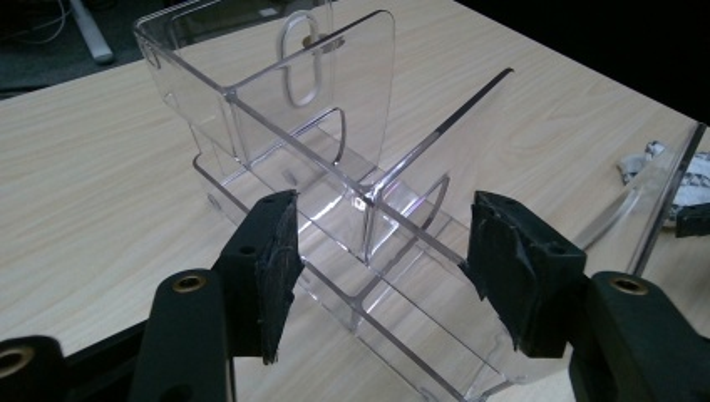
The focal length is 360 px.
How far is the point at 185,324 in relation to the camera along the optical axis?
5.8 centimetres

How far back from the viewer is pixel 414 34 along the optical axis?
1.588 feet

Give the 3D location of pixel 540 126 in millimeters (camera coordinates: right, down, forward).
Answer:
(195, -79, 381)

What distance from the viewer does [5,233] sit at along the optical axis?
26.1 cm

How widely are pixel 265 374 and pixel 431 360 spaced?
0.334 feet

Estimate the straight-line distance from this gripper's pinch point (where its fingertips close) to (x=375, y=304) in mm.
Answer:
149

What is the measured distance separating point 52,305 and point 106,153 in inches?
5.53

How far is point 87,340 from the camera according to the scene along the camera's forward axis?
0.722ft

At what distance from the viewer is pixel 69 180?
0.295 meters

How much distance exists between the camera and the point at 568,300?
6.9 cm

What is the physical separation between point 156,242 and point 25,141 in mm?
175

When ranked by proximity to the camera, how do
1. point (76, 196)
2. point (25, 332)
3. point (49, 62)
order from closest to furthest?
point (25, 332), point (76, 196), point (49, 62)

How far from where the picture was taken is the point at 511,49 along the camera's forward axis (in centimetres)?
47.8

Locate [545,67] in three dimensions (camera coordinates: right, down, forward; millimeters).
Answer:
(239, -168, 454)

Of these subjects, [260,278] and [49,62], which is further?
[49,62]

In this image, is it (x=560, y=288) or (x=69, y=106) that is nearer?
(x=560, y=288)

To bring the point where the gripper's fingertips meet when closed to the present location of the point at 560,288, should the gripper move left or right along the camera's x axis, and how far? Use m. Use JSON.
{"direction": "right", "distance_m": 0.029}

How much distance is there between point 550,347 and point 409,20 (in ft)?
1.708

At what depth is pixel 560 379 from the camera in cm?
22.5

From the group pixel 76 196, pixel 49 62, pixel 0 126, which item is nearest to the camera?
pixel 76 196

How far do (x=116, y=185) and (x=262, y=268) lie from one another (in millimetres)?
286

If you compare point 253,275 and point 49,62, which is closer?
point 253,275

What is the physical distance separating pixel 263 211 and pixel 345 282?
17.6 centimetres

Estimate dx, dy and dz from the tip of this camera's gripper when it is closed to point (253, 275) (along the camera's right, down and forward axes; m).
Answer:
(-0.029, 0.007, -0.043)

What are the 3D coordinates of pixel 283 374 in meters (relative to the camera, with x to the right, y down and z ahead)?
(-0.043, 0.103, 0.216)

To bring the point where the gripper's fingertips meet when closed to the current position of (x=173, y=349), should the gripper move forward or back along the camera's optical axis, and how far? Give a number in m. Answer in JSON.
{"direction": "back", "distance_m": 0.061}

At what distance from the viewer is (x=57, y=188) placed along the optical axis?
28.9 cm
